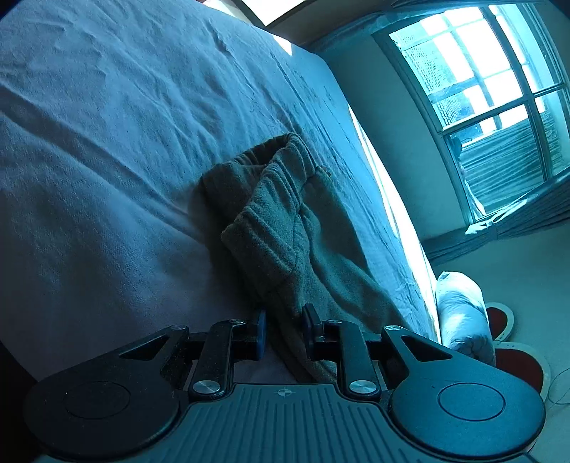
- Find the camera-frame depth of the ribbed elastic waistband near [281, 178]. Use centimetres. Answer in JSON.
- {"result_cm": 17.9}
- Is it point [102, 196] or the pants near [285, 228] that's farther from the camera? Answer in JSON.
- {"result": "pants near [285, 228]"}
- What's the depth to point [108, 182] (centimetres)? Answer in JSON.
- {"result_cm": 10.9}
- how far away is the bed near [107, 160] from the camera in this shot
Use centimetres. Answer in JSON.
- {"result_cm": 11.0}
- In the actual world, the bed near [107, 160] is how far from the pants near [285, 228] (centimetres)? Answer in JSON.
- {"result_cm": 11.3}
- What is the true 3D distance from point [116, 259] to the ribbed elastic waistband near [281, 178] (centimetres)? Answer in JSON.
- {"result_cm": 11.8}
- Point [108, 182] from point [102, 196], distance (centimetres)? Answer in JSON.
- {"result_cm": 0.9}
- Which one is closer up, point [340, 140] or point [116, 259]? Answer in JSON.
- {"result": "point [116, 259]"}
